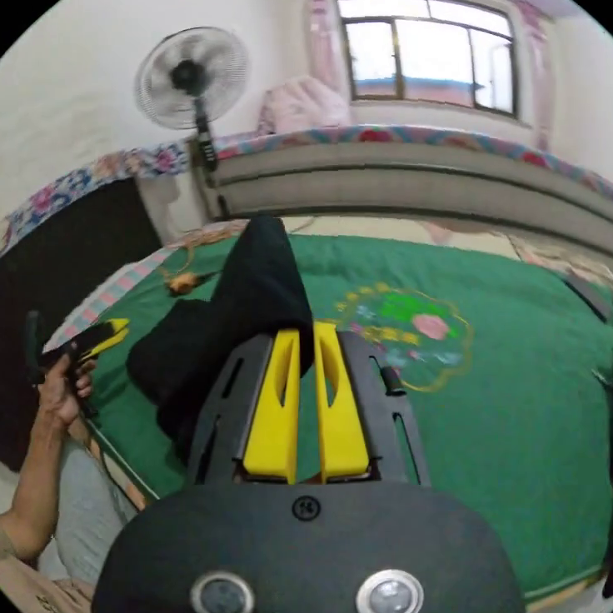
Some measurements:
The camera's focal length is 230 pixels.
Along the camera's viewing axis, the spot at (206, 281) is 72.8 cm out.
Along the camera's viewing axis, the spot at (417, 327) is 43.9 cm out.
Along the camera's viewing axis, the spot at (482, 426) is 26.3 cm out.
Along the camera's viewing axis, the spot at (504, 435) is 24.0 cm out.
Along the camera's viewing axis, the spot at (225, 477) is 5.1 cm out.
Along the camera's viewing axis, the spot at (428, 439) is 27.0 cm out.
